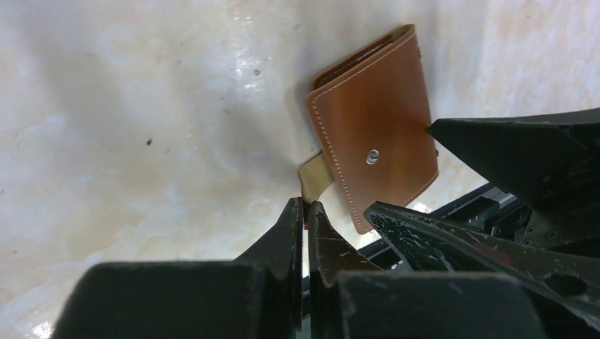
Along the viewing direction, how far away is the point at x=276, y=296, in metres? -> That's 0.04 m.
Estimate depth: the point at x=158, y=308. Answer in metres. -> The point at x=158, y=308 sits about 0.03 m away.
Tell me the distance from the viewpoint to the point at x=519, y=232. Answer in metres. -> Looks like 0.33 m.
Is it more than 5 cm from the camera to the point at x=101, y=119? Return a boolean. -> True
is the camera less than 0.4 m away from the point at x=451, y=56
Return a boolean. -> True
